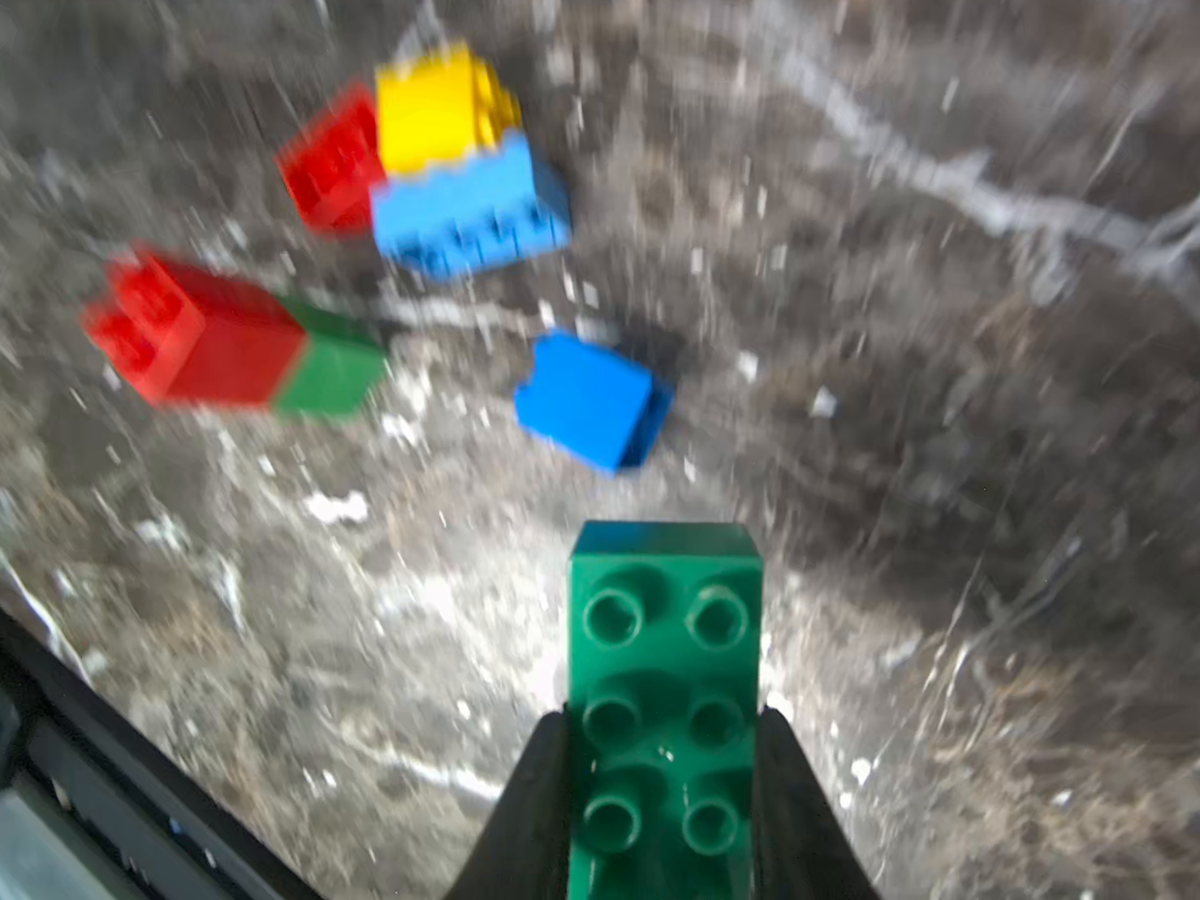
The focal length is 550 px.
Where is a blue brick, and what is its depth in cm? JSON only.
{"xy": [478, 215], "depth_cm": 18.6}
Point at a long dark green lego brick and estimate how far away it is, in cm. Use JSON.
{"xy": [662, 583], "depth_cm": 8.7}
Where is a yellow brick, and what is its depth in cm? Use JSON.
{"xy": [446, 106], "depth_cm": 19.2}
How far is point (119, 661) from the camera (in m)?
0.261
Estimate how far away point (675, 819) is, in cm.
8.5
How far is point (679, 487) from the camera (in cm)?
19.7
